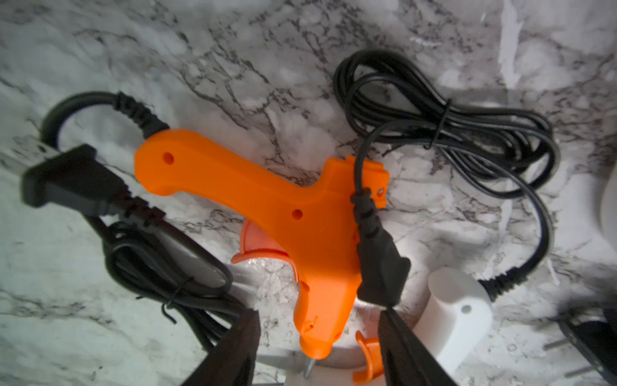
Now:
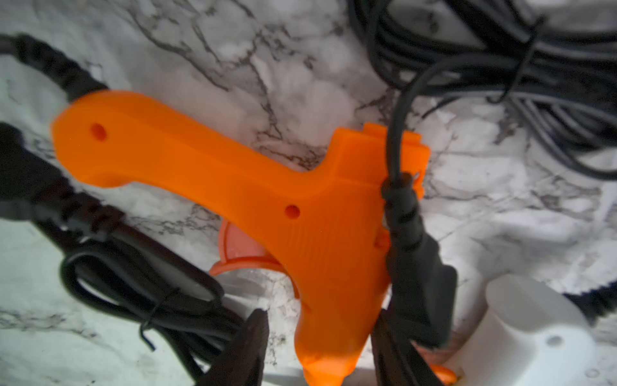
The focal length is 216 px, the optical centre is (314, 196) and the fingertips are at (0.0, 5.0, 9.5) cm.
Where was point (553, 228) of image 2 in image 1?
[473, 234]
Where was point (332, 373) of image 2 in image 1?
[323, 340]
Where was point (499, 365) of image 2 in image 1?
[436, 332]
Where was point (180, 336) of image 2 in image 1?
[195, 315]
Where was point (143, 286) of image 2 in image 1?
[168, 273]
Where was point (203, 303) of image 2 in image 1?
[214, 288]
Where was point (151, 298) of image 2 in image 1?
[173, 283]
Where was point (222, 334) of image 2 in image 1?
[231, 311]
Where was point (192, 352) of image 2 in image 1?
[204, 329]
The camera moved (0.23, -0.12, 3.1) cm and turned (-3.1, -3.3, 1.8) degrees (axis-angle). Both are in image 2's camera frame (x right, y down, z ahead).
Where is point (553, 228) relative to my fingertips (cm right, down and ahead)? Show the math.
Same point in image 1: (473, 234)
Lens distortion: small
With the camera's turn undone = (473, 234) rotated by (3.1, 3.3, -1.8) degrees = (493, 218)
Parallax in x = 493 − 553 = -60 px
Pixels from centre = 493 − 314 = 179 px
Depth = (focal length × move right − pixels from centre × move ahead) ÷ parallax = (216 × 0.23 − 179 × 3.1) ÷ (-60) = (49.68 − 554.9) ÷ (-60) = -505.22 ÷ (-60) = 8.4 cm
Right of the camera = (x − centre x) × depth ÷ focal length = (553 − 314) × 8.4 ÷ 216 = 9.3 cm
Down from the camera = (y − centre y) × depth ÷ focal length = (228 − 196) × 8.4 ÷ 216 = 1.2 cm
Offset = (right, down, depth) − fingertips = (9.3, 1.2, 8.4) − (0.0, 5.0, 9.5) = (9.3, -3.8, -1.1) cm
Would closing now pinch that exact spot? no
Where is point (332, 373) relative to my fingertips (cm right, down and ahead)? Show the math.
Same point in image 1: (323, 340)
Lens distortion: small
With the camera's turn undone = (323, 340) rotated by (3.1, 3.3, -1.8) degrees = (339, 324)
Parallax in y = 324 − 373 = -49 px
Pixels from centre = 324 − 196 = 128 px
Depth = (focal length × move down − pixels from centre × move ahead) ÷ parallax = (216 × (-0.12) − 128 × 3.1) ÷ (-49) = (-25.92 − 396.8) ÷ (-49) = -422.72 ÷ (-49) = 8.6 cm
Right of the camera ≈ 0.7 cm
Down from the camera ≈ 6.6 cm
Offset = (right, down, depth) − fingertips = (0.7, 6.6, 8.6) − (0.0, 5.0, 9.5) = (0.7, 1.6, -0.9) cm
Would closing now pinch that exact spot? maybe
